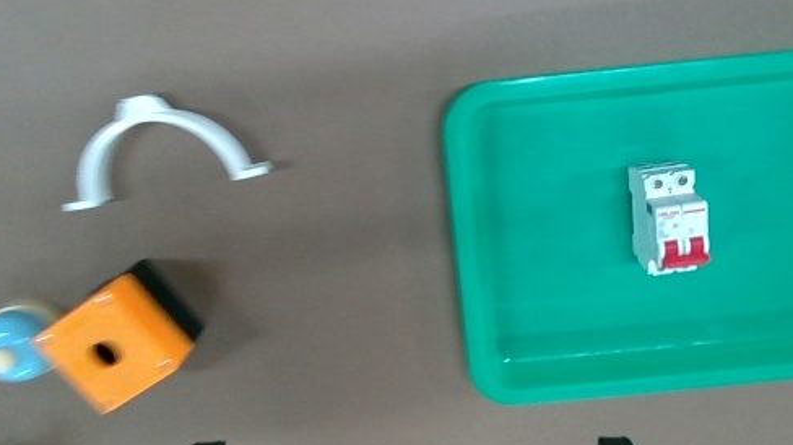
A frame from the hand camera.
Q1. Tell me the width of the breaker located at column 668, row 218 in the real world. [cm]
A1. roughly 5.6 cm

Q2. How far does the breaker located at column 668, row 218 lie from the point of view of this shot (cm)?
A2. Roughly 42.7 cm from the viewpoint.

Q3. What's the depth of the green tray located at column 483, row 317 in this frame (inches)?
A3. Estimated at 19.5 in.

